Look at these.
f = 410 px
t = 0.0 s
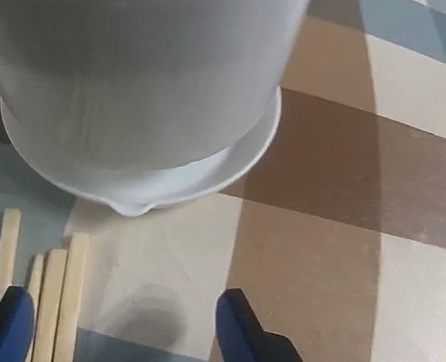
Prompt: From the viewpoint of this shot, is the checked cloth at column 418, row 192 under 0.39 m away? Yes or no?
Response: yes

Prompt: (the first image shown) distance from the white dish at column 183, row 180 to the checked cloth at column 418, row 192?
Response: 0.113 m

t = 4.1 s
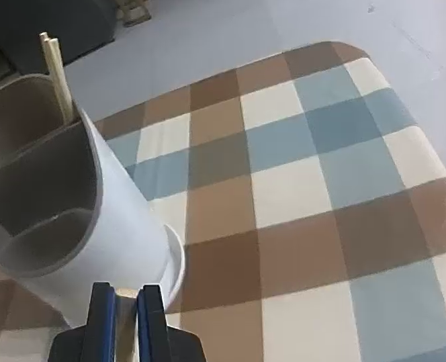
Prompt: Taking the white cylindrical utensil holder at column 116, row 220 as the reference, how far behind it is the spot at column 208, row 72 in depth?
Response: 1.001 m

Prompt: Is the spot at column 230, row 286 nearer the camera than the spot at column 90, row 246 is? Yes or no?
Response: no

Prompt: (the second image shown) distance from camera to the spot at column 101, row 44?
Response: 1.722 m

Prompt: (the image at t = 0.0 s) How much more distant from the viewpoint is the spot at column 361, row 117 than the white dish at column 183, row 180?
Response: 0.052 m

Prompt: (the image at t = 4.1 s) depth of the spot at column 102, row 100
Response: 1.370 m

